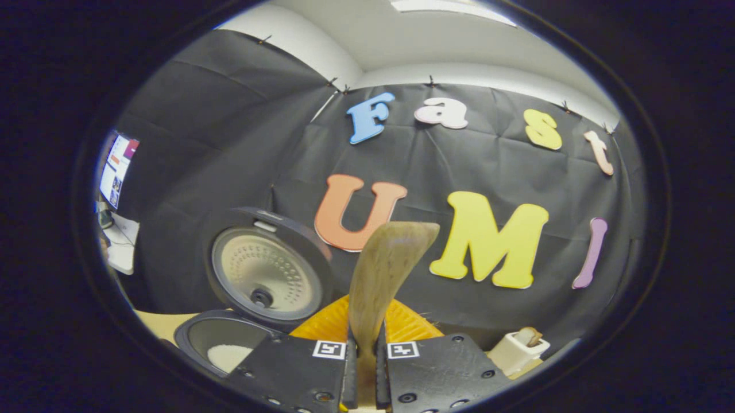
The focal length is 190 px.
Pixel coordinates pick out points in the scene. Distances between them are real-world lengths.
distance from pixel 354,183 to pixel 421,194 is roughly 271mm
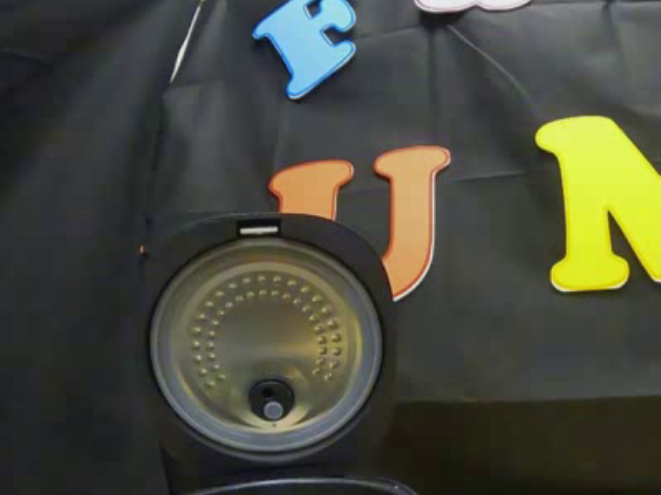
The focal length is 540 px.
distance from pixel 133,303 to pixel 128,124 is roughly 406mm
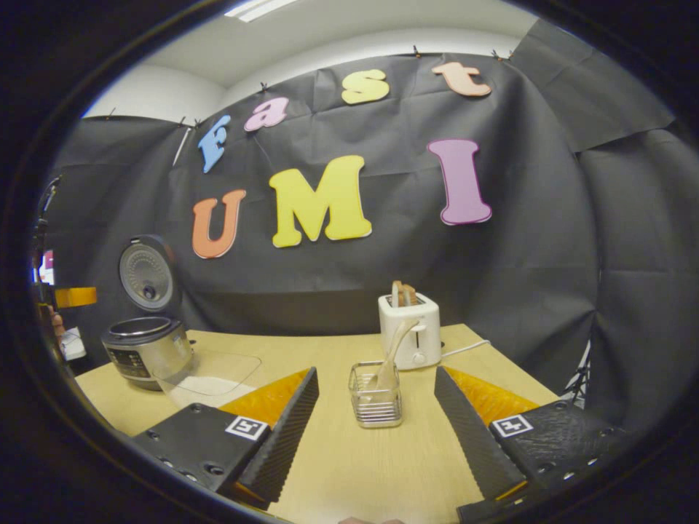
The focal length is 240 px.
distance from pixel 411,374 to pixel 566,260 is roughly 623mm
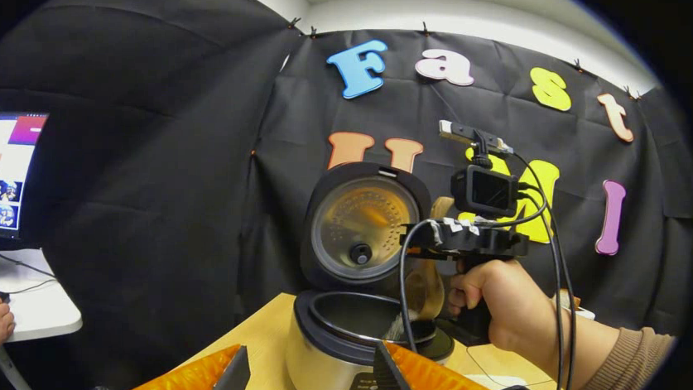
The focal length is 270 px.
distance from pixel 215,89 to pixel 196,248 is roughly 617mm
